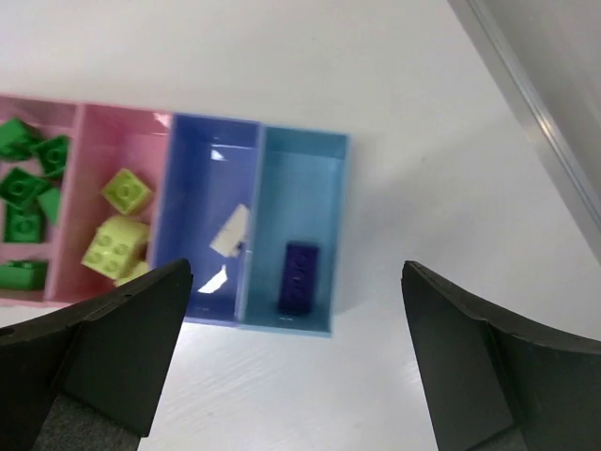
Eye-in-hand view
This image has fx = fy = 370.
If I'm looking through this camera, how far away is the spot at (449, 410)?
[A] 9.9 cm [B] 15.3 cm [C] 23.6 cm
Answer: [A] 9.9 cm
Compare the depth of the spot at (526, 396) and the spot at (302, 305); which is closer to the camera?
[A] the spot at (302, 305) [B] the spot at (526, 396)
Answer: [B] the spot at (526, 396)
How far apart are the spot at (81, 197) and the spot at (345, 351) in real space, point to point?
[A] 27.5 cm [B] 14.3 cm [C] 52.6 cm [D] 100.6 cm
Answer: [A] 27.5 cm
